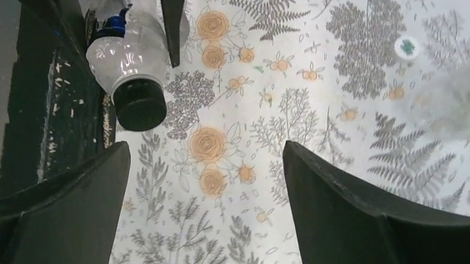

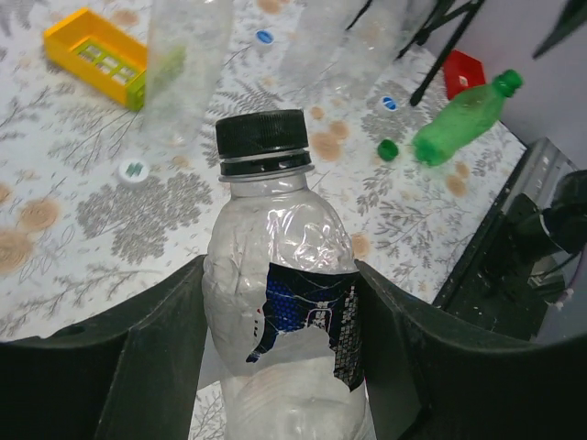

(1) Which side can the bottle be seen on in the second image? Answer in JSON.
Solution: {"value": "right"}
